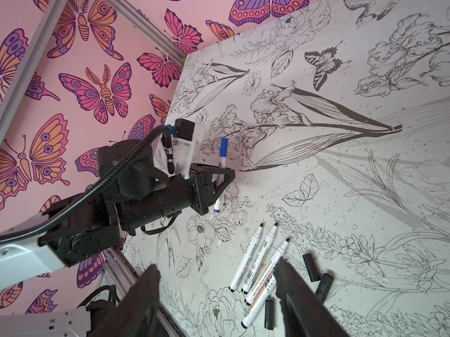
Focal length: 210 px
Q: Reading the picture as a north-up map, is the black cap at (x=309, y=258) further north than the blue cap at (x=224, y=139)?
Options: no | yes
A: no
Q: Suppose the image is rotated so its left edge becomes the top edge. Would the black cap at (x=309, y=258) be below or above the blue cap at (x=224, y=139)?
Options: above | below
A: below
Q: Which would survive longer if the image were gradually cropped from the left: the blue cap at (x=224, y=139) or the black cap at (x=309, y=258)?
Options: the black cap | the blue cap
A: the black cap
